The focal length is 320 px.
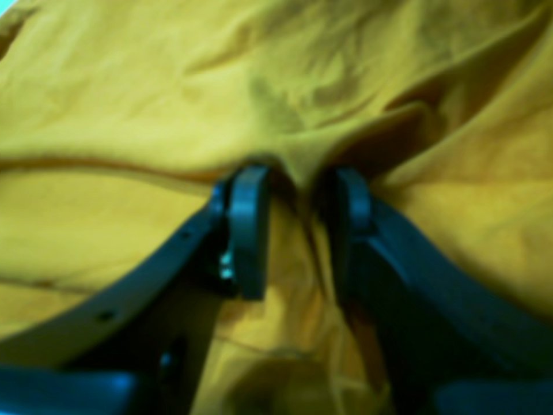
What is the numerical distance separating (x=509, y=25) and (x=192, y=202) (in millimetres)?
124

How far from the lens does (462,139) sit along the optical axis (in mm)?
94

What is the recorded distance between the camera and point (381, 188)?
0.339 feet

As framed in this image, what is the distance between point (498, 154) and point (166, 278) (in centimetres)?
10.0

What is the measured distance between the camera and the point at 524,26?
90 mm

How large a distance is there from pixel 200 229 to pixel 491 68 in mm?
101

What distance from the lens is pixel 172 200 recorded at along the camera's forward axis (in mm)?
132

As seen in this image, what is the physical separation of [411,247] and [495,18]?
0.268 feet

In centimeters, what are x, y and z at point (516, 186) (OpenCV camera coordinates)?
(7.5, -0.7, 9.3)

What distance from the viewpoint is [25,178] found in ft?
0.51

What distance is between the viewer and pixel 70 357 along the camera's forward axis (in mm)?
49

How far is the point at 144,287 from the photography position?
0.217 ft

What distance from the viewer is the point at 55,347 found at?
51 millimetres

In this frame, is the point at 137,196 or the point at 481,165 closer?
the point at 481,165

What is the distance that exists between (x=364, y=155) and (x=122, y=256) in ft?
0.34

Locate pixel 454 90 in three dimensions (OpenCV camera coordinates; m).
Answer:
(0.057, -0.038, 0.097)

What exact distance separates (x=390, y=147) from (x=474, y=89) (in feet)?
0.10

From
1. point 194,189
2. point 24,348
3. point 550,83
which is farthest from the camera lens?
point 194,189

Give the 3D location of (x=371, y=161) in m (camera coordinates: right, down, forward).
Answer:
(0.032, -0.015, 0.105)

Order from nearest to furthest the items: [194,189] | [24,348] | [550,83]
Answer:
1. [24,348]
2. [550,83]
3. [194,189]

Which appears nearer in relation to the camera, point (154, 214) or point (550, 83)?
point (550, 83)

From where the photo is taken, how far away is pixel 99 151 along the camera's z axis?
139mm

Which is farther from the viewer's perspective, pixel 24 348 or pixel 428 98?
pixel 428 98
